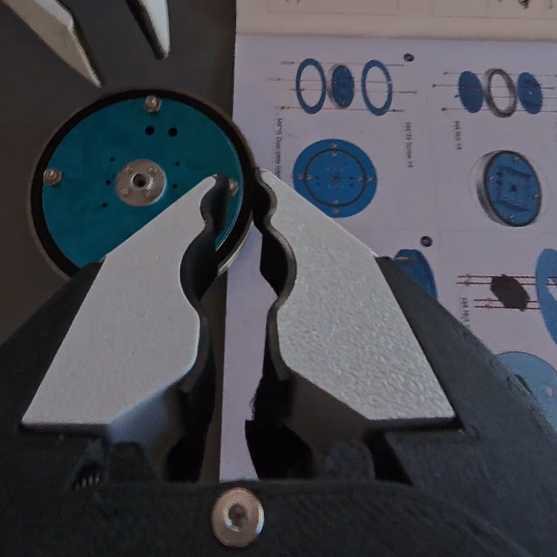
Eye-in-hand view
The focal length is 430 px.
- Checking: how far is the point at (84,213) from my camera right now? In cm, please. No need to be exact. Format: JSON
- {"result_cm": 17}
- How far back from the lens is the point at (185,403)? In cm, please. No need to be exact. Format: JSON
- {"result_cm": 7}
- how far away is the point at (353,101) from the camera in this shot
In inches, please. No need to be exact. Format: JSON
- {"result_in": 8}
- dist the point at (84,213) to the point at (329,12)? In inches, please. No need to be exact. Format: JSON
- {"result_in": 6}
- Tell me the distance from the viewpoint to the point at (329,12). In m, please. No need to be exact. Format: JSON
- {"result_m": 0.21}
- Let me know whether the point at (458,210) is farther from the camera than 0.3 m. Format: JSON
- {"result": false}
